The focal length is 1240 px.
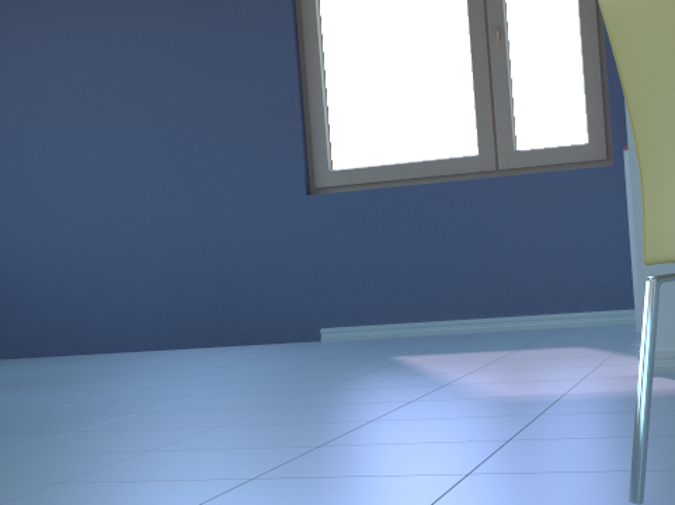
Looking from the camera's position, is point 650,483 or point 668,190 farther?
point 650,483

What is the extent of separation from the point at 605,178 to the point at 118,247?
2.48m

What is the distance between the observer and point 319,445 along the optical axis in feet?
8.29

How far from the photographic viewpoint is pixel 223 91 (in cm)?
619

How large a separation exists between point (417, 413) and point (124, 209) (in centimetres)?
373

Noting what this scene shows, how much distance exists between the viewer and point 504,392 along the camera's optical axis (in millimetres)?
3227

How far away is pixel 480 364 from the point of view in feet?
13.5

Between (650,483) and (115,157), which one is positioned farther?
(115,157)

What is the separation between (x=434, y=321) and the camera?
5.85 m

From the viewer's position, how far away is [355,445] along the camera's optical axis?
8.16ft

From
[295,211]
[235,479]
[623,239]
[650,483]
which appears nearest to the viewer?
[650,483]

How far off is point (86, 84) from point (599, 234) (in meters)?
2.72

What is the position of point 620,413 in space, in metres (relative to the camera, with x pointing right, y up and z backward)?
(0.61, -0.34, -2.65)

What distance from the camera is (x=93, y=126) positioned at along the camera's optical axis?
6.43 metres

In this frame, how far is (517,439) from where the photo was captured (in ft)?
7.84

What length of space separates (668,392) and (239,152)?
356cm

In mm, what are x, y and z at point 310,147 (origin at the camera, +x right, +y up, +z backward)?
(-130, 510, -6114)

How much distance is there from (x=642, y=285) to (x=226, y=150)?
317 cm

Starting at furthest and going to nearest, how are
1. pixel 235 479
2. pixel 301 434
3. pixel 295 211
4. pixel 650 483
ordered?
pixel 295 211 > pixel 301 434 > pixel 235 479 > pixel 650 483

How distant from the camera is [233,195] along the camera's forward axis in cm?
618

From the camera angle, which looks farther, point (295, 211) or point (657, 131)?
point (295, 211)

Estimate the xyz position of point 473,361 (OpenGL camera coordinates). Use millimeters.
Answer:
(466, -372, -4239)

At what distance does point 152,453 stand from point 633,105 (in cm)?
135
